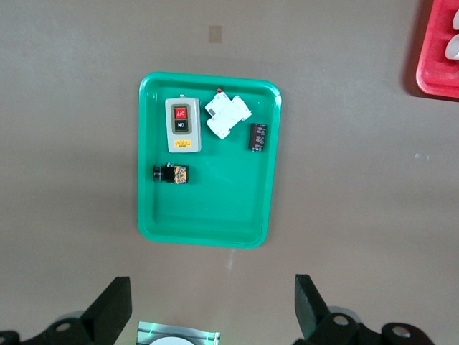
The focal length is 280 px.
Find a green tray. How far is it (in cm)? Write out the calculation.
Position in the image: (220, 208)
Edge pixels: (198, 244), (212, 76)
Apparent span = √((212 - 198)² + (244 - 76)²) = 169 px
Actual span ≈ 33.0 cm
Depth = focal length · actual span / apparent span = 280 · 33.0 / 169 = 54.7 cm
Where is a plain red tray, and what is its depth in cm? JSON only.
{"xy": [437, 73], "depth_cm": 51.9}
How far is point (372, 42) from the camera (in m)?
0.510
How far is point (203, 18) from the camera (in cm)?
50.4
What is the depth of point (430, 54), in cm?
51.2
